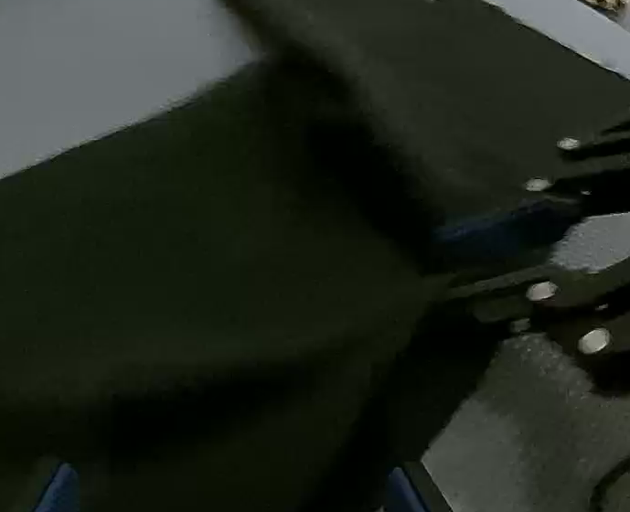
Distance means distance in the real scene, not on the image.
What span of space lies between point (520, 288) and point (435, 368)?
5.0 cm

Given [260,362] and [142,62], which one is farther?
[142,62]

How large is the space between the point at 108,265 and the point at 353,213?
0.111 m

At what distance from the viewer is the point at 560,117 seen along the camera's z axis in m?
0.368

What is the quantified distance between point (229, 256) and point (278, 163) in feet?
0.211

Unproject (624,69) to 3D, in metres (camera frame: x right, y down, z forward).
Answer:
(0.313, -0.191, 0.483)

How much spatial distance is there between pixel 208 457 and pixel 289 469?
1.07 inches

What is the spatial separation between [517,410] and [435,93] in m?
0.218

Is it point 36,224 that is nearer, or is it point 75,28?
point 36,224

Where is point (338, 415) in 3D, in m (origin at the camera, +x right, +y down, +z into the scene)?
(0.009, 0.054, 0.188)

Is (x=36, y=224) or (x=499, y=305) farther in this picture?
(x=36, y=224)

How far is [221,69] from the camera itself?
341mm

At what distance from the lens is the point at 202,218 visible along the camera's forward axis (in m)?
0.247

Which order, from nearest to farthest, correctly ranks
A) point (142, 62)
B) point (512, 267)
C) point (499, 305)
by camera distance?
point (499, 305), point (512, 267), point (142, 62)

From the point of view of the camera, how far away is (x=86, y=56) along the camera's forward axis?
33.7cm

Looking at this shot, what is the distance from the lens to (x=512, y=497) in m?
0.184

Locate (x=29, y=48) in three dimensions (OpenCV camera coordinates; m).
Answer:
(-0.191, -0.150, 0.338)

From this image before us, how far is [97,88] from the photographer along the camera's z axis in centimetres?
31.4

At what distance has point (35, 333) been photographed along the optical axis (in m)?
0.193

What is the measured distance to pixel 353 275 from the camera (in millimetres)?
235

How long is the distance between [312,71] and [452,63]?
5.37 inches

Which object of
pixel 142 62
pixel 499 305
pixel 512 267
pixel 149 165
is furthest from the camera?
pixel 142 62

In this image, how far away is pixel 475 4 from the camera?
487 mm
